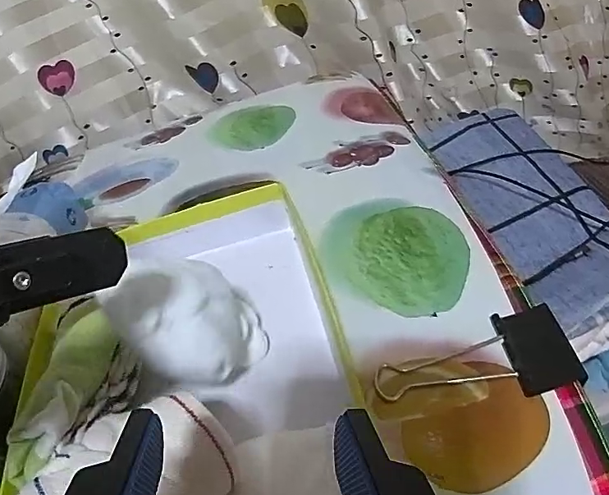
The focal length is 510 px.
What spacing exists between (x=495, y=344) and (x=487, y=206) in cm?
40.0

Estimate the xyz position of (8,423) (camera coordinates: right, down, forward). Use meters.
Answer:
(-0.138, 0.081, 0.197)

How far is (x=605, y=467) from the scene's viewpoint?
0.16 meters

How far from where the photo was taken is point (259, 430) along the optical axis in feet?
0.69

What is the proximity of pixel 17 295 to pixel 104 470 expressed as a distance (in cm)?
5.6

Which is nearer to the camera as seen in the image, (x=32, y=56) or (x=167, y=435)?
(x=167, y=435)

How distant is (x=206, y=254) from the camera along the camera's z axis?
0.32m

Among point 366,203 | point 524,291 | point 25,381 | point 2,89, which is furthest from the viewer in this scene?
point 2,89

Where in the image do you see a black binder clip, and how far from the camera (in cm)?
[534,352], 21.5 cm

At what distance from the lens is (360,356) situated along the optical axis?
0.24 m

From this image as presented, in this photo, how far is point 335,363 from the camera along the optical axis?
23.2cm

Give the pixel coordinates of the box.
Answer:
(313,245)

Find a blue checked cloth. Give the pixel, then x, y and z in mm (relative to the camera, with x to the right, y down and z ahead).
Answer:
(549, 213), at (298, -46, 562)

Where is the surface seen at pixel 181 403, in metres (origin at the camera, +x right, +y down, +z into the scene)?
(-0.042, 0.054, 0.167)

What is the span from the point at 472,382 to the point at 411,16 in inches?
22.47

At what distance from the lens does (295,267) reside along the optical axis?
29.6 centimetres

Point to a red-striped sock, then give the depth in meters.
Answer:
[194,456], 0.153 meters

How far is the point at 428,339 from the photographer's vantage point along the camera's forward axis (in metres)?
0.24

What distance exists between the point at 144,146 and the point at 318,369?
363mm

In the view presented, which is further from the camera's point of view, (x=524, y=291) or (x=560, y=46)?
(x=560, y=46)

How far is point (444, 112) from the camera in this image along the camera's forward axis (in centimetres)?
71.7
